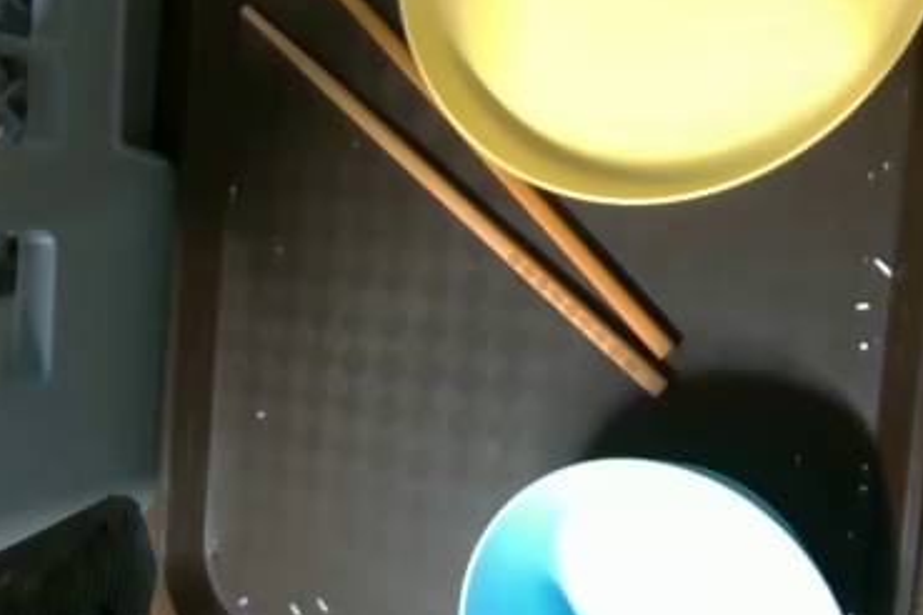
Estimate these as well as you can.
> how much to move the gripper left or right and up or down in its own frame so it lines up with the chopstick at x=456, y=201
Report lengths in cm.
Left by 3.3 centimeters, down by 3.1 centimeters.
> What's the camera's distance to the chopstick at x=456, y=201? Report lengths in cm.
About 30.8 centimeters.
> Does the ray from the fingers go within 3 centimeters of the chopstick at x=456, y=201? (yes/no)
no
